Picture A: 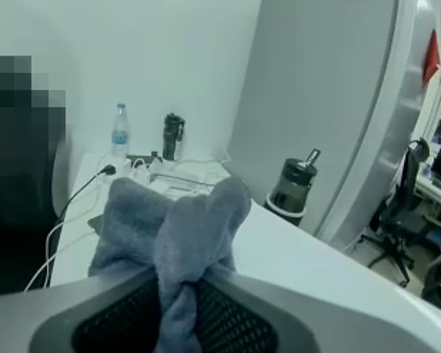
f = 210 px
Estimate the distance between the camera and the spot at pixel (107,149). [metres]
0.831 metres
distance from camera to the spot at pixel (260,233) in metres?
0.217 metres
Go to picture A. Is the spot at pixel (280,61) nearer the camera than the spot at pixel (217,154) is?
yes
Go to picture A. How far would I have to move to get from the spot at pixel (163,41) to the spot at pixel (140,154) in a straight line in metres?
0.485 metres
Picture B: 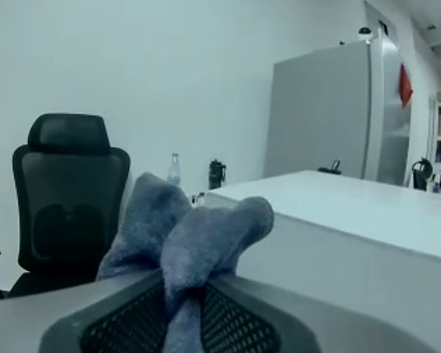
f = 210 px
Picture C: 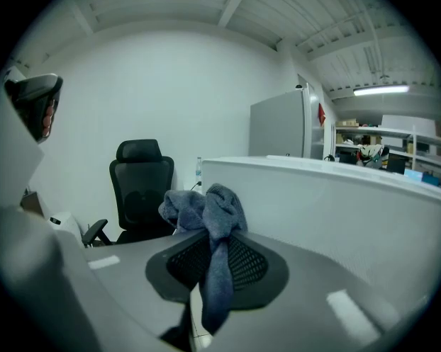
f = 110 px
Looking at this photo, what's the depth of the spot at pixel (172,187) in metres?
0.928 metres
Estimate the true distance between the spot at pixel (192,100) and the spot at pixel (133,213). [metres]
1.070 metres
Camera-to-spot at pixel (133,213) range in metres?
0.684 metres
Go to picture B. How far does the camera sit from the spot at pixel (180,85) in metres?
0.963 metres
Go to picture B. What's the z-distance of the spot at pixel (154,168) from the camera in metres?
0.996 metres
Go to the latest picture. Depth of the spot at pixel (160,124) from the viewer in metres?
0.784 metres
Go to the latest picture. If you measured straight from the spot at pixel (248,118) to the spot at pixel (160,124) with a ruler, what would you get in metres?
0.845 metres
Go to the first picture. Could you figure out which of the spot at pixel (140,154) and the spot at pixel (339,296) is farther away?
the spot at pixel (140,154)
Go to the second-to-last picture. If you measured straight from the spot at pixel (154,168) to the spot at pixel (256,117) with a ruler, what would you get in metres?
0.621 metres
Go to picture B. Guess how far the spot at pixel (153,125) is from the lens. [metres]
0.954 metres
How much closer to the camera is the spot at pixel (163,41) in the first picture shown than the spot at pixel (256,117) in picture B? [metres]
0.434 metres
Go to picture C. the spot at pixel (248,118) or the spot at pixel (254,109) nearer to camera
the spot at pixel (254,109)
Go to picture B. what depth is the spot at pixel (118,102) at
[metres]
0.872 metres
